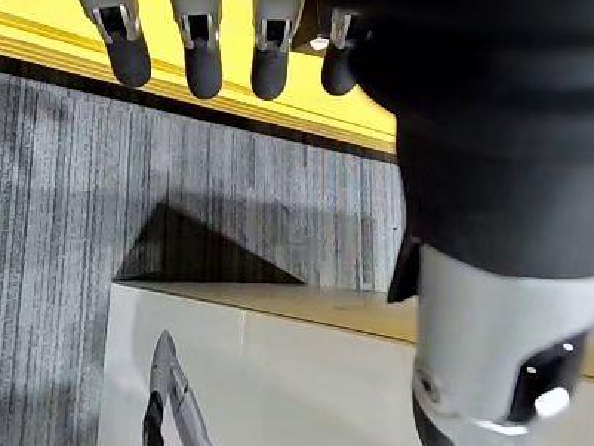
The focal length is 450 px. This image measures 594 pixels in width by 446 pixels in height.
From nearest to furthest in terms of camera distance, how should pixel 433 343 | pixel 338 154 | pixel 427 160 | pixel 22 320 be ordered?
1. pixel 427 160
2. pixel 433 343
3. pixel 22 320
4. pixel 338 154

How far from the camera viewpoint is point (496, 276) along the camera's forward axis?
83 mm

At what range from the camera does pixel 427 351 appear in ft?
0.326

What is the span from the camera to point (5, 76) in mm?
520

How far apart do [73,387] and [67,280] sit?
13.3cm

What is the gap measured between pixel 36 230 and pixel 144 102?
9.20 inches

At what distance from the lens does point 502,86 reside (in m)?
0.062

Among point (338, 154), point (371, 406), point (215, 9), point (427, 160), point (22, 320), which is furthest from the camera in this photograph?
point (338, 154)

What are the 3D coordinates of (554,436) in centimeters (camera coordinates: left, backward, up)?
(-10.2, -19.1, -8.5)

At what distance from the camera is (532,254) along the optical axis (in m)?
0.079

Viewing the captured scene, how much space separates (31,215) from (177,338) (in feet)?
0.860

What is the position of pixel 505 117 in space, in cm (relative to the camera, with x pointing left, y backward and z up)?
(-3.0, -6.6, 1.5)

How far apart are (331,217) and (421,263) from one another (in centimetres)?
75.2

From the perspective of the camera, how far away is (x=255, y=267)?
734 millimetres

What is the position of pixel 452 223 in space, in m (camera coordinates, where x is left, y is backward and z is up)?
(-0.027, -0.082, 0.000)

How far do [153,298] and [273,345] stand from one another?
22.3 centimetres

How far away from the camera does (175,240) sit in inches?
25.58

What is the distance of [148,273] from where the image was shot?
0.624m

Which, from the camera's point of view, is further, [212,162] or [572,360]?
[212,162]

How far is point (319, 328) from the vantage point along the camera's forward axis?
0.292 m

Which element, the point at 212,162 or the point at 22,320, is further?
the point at 212,162

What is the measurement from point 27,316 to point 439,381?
558mm
